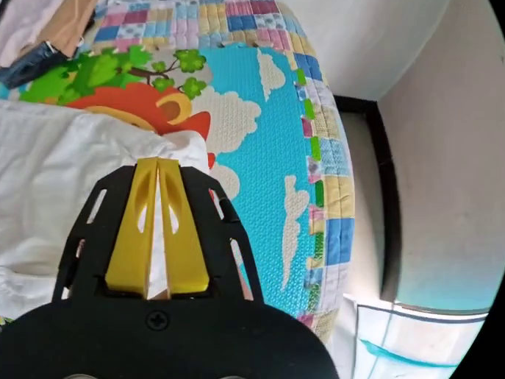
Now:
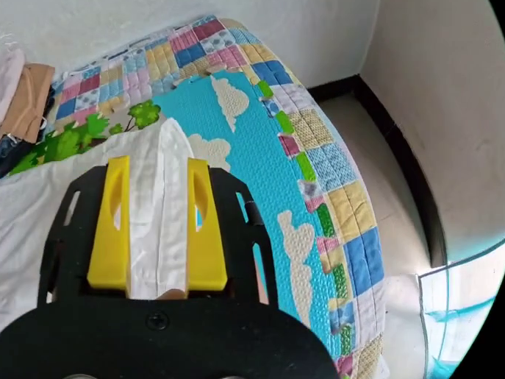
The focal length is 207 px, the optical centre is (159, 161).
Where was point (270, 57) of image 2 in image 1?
[310, 52]
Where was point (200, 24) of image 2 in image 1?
[257, 0]
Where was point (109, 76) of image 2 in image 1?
[157, 16]
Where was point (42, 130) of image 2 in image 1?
[78, 47]
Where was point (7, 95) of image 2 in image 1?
[53, 4]
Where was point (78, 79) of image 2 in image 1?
[123, 9]
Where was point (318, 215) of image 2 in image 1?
[315, 188]
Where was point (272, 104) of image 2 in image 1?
[302, 91]
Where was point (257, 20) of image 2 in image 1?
[306, 16]
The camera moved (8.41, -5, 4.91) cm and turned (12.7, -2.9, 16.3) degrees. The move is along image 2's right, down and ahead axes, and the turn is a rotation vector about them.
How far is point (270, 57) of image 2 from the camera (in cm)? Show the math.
In image 1: (310, 52)
Lens distortion: too large to triangulate
Depth by eye ≈ 48.1 cm
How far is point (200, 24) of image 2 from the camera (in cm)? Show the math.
In image 1: (257, 0)
Lens distortion: too large to triangulate
Depth by eye ≈ 63.6 cm
